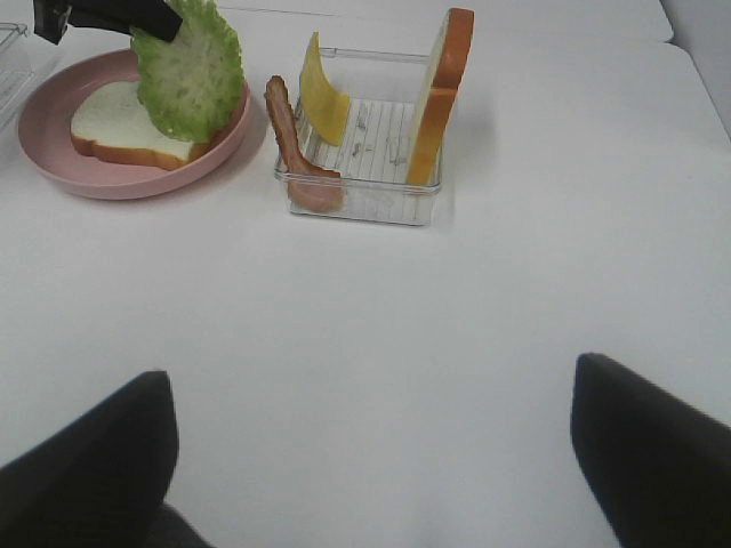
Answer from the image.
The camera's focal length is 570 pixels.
**If the bread at (448, 59) is dragged toward the bacon at (318, 196), which side of the bread at (448, 59) leads, left or right?**
Left.

**From the camera's viewpoint, would 'go right of the bread at (448, 59)' be a good hint for finding the bacon at (318, 196)?**
No.

